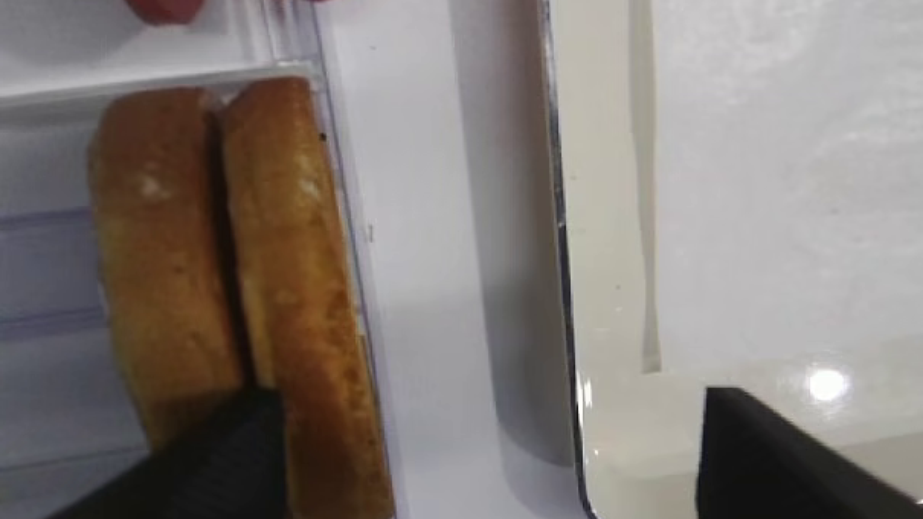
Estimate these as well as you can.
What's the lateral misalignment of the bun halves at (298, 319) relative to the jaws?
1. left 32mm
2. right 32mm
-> 1.
